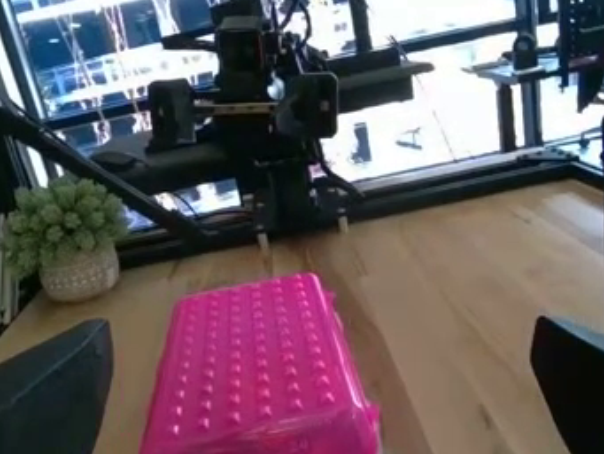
**how do i move the hand so it points straight at the studded pink lid, left/right and up/down
(in cm)**
Slide 1.9 cm left and 13.1 cm down.

**How much more must the gripper move forward for its fingers to be level with the studded pink lid? (in cm)**
15.5 cm ahead.

